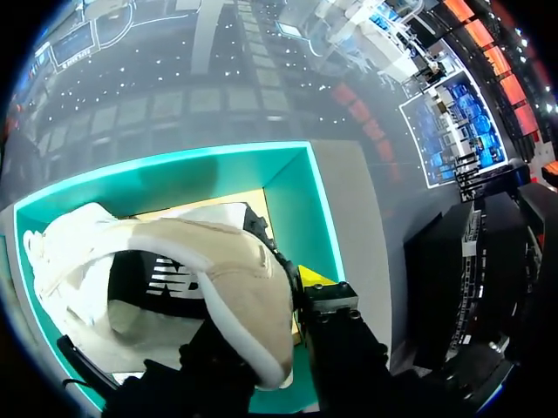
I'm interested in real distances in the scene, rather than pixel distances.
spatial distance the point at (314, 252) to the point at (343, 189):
21.8 centimeters
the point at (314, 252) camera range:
18.8 centimeters
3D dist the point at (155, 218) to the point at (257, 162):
16.9 centimeters
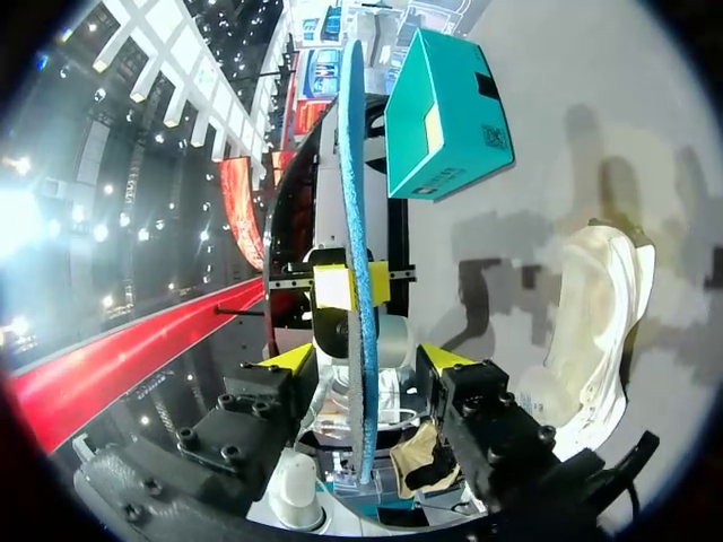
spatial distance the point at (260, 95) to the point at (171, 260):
535.9 centimeters
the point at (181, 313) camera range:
438.4 centimeters
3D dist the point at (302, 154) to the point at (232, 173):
435.5 centimeters
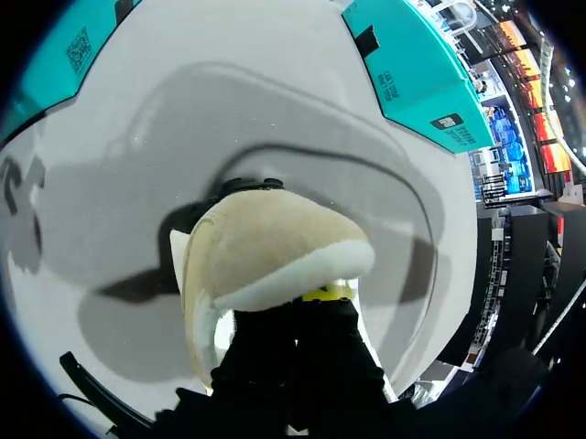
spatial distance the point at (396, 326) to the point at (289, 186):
26.6 centimeters
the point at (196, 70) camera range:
13.3 centimeters
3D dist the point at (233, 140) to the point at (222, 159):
2.0 centimeters
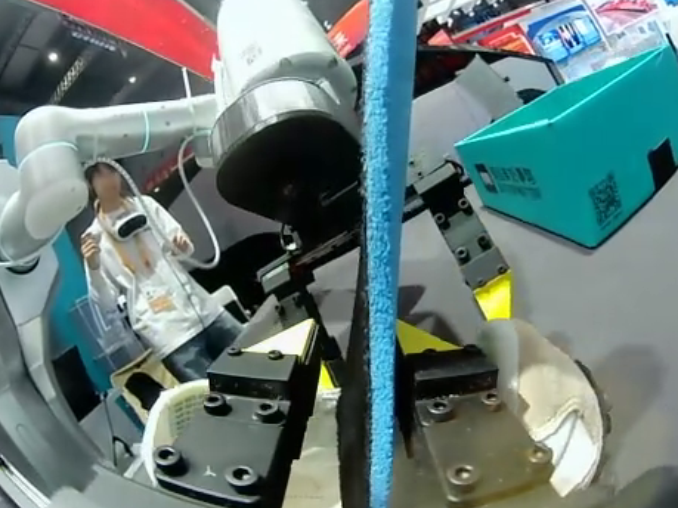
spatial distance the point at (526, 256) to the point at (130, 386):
202.2 centimeters
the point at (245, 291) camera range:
264.3 centimeters
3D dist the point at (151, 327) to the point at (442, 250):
115.1 centimeters
